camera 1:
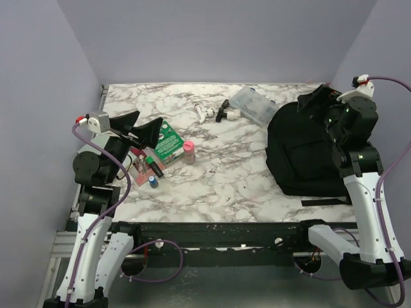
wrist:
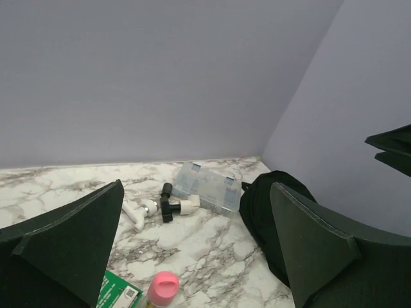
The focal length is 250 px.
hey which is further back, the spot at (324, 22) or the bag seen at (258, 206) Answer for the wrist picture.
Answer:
The spot at (324, 22), I'd say.
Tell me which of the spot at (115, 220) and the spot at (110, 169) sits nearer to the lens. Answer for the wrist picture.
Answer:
The spot at (115, 220) is closer to the camera.
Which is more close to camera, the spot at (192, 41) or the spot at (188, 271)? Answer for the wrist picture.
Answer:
The spot at (188, 271), it seems.
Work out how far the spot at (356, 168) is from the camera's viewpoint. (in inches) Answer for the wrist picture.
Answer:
About 32.5 in from the camera.
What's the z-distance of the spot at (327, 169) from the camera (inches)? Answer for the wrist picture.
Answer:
Maybe 35.4 in.
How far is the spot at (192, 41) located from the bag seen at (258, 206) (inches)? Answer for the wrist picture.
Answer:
Best guess: 18.9 in.
